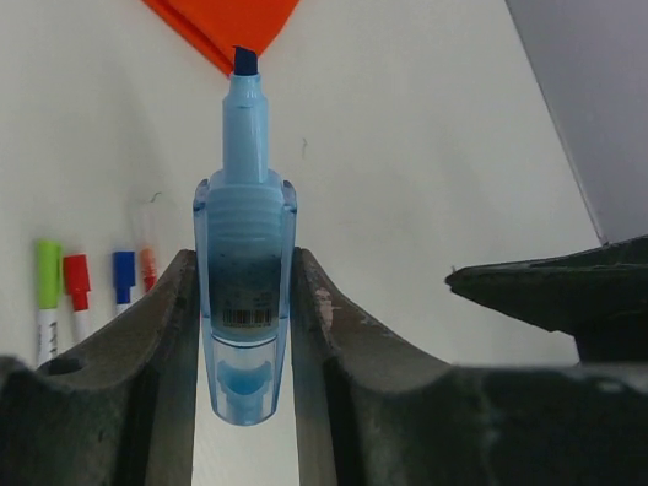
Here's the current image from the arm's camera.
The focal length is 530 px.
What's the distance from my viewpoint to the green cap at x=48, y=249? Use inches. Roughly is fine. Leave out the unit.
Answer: 12
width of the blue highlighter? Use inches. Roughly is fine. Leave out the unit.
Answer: 1
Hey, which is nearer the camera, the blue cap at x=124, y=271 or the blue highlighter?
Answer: blue highlighter
